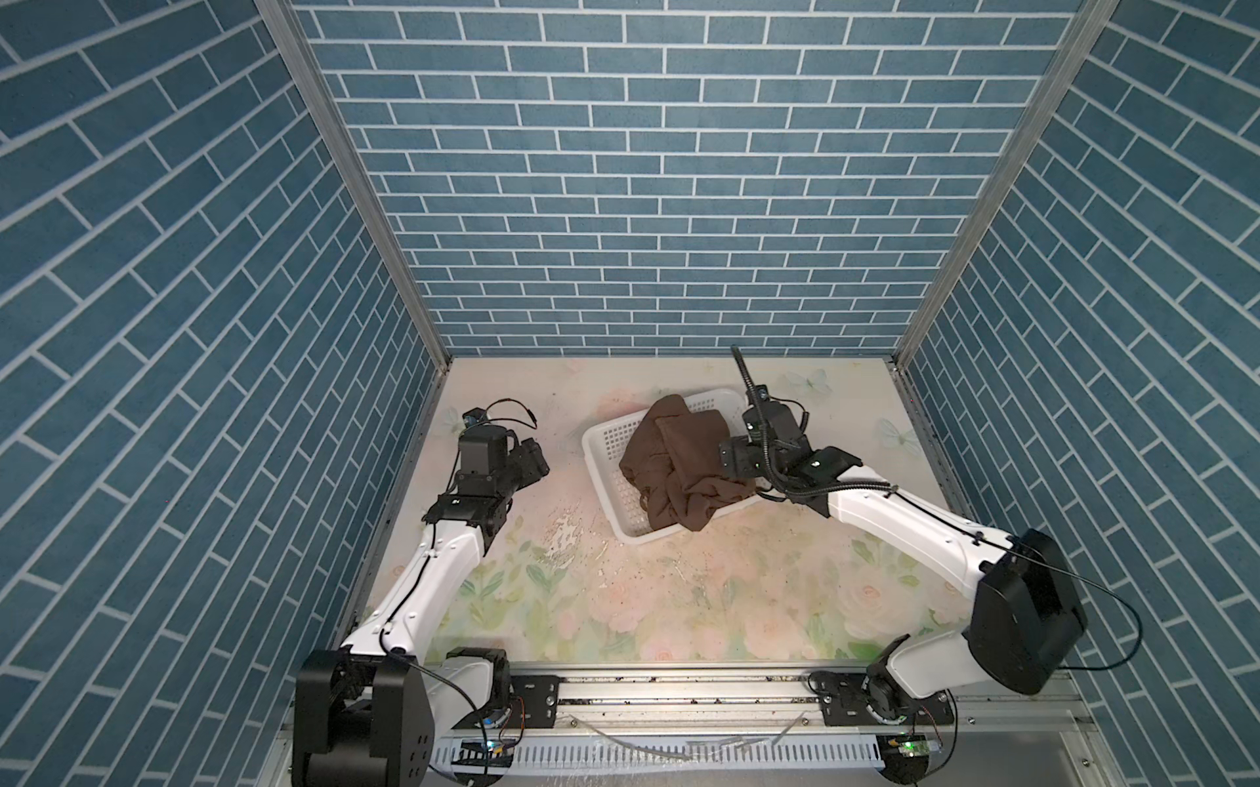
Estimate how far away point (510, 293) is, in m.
1.126
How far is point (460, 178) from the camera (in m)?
0.917
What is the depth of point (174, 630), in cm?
56.2
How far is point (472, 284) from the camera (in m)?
1.100
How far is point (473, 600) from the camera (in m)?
0.857
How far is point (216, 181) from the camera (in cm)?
62.4
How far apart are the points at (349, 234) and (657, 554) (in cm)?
83.0
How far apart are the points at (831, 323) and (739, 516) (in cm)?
53.9
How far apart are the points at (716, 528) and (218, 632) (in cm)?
75.7
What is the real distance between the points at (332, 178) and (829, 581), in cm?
114.6
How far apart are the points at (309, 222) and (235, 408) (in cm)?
33.7
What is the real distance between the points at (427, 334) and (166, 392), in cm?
65.5
